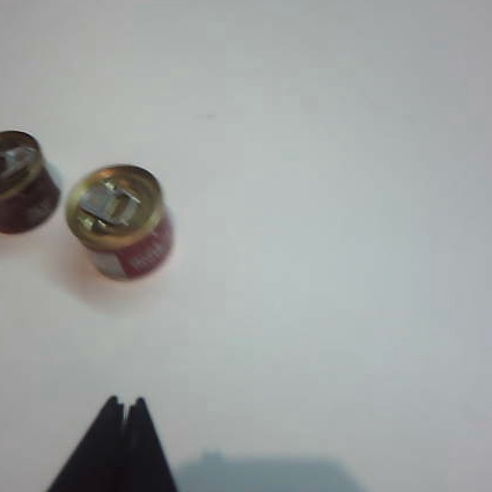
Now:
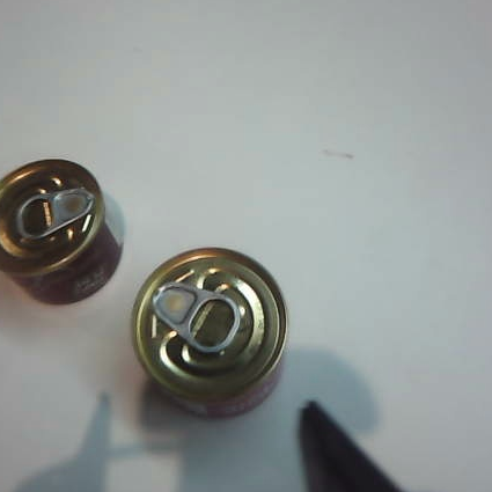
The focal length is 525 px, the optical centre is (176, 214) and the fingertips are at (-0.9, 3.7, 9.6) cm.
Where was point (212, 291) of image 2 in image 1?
[119, 191]
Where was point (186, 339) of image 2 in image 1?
[104, 219]
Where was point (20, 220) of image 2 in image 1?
out of view
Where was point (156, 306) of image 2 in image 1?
[82, 203]
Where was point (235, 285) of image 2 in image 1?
[134, 187]
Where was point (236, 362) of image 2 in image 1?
[135, 227]
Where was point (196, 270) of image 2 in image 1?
[109, 182]
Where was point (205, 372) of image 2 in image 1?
[115, 235]
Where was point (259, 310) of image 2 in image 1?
[149, 198]
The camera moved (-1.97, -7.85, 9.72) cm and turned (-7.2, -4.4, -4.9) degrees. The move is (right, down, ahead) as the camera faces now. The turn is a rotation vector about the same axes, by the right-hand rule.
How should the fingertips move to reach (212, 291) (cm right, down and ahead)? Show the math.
In image 1: (119, 191)
Lens distortion: small
With the camera's turn undone = (119, 191) rotated by (7.2, 4.4, 4.9) degrees = (164, 121)
Shift in y = 121 - 291 = -170 px
Pixels from centre = 121 - 214 = -93 px
Depth = (focal length × move down - pixels from centre × move ahead) / shift = (525 × (-7.85) - (-93) × 9.72) / (-170) = (-4121.25 - (-903.96)) / (-170) = -3217.29 / (-170) = 18.9 cm
Right of the camera = (x - centre x) × depth / focal length = (212 - 176) × 18.9 / 525 = 1.3 cm
Down from the camera = (y - centre y) × depth / focal length = (291 - 214) × 18.9 / 525 = 2.8 cm
From the fingertips = (right, down, depth) - fingertips = (1.3, 2.8, 18.9) - (-0.9, 3.7, 9.6) = (2.2, -0.9, 9.3) cm
Between the fingers? no
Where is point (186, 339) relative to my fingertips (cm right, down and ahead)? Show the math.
In image 1: (104, 219)
Lens distortion: small
With the camera's turn undone = (104, 219) rotated by (7.2, 4.4, 4.9) degrees = (147, 149)
Shift in y = 149 - 339 = -190 px
Pixels from centre = 149 - 214 = -65 px
Depth = (focal length × move down - pixels from centre × move ahead) / shift = (525 × (-7.85) - (-65) × 9.72) / (-190) = (-4121.25 - (-631.8)) / (-190) = -3489.45 / (-190) = 18.4 cm
Right of the camera = (x - centre x) × depth / focal length = (186 - 176) × 18.4 / 525 = 0.4 cm
Down from the camera = (y - centre y) × depth / focal length = (339 - 214) × 18.4 / 525 = 4.4 cm
From the fingertips = (right, down, depth) - fingertips = (0.4, 4.4, 18.4) - (-0.9, 3.7, 9.6) = (1.3, 0.7, 8.8) cm
Between the fingers? no
